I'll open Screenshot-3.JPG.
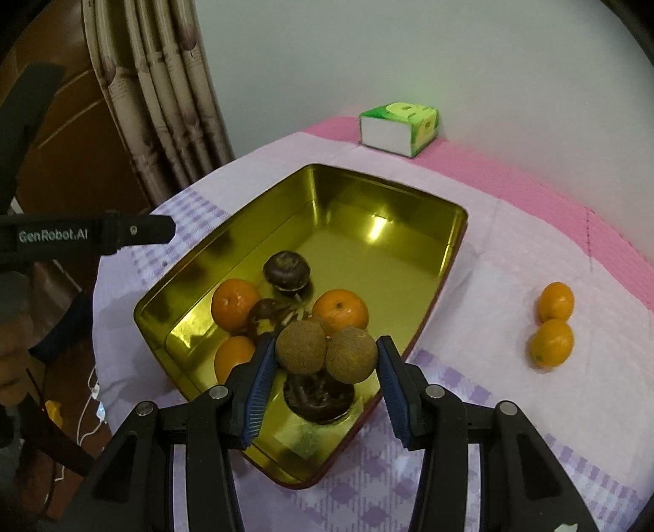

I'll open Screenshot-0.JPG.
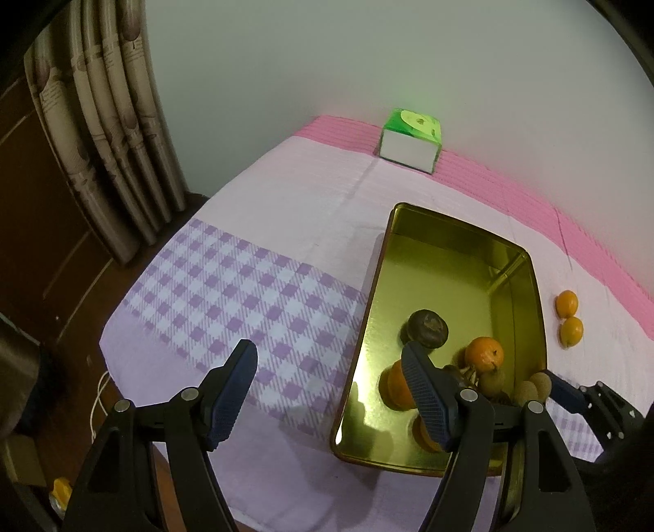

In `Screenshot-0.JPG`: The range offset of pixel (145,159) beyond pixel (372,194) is 34.8 centimeters.
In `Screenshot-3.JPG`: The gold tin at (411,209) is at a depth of 23.4 centimeters.
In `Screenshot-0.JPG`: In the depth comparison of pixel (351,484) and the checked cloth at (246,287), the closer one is pixel (351,484).
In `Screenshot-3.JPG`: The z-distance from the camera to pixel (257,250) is 25.2 centimeters.
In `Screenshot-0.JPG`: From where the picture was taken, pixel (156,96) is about 56.0 centimeters away.
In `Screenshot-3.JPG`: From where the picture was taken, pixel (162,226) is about 13.1 centimeters away.
